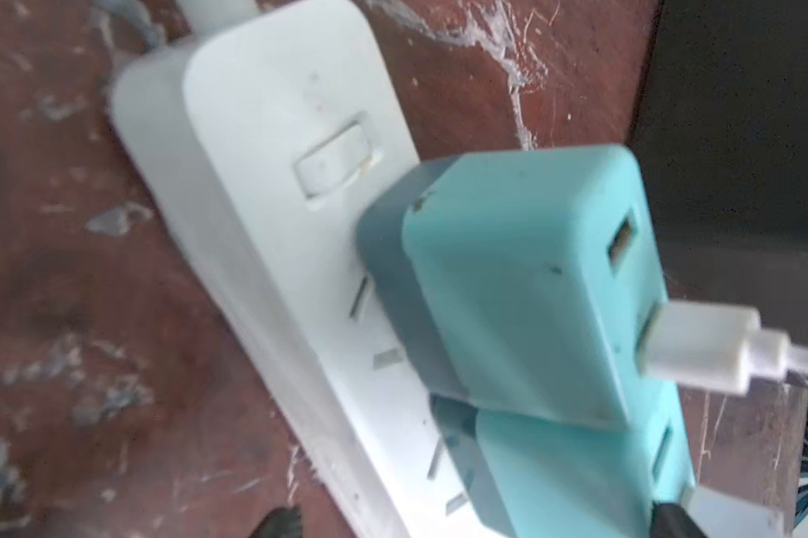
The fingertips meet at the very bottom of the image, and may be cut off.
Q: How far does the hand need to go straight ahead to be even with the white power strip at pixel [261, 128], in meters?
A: 0.022 m
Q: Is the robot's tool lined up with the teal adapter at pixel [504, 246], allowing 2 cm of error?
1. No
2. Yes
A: 1
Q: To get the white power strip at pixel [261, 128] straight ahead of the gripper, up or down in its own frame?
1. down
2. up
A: 2
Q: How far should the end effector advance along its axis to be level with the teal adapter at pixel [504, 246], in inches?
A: 0.3 in
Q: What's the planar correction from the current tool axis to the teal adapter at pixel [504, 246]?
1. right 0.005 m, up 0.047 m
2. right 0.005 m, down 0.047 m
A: 1
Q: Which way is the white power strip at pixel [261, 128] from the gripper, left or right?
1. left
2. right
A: 1
